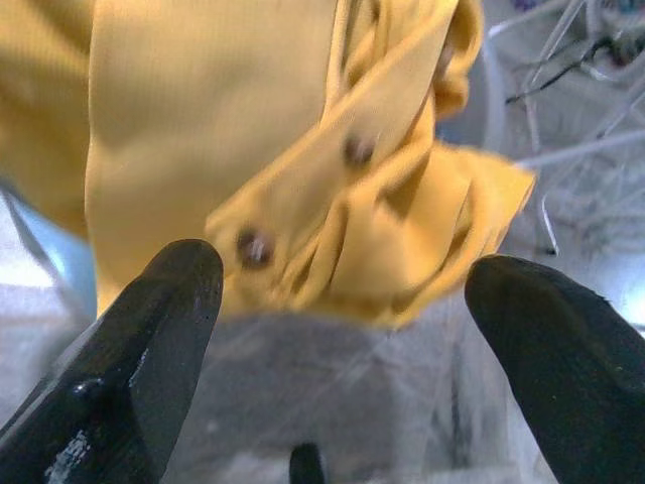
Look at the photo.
Of the point at <362, 40> and the point at <545, 327>, which lies nearer to the camera?
point at <545, 327>

Give the depth of the point at <423, 348> relative to the camera. Report lengths in cm. Round it.
90

Can you see whether the point at <145, 335> or the point at <454, 189> is farther from the camera?
point at <454, 189>

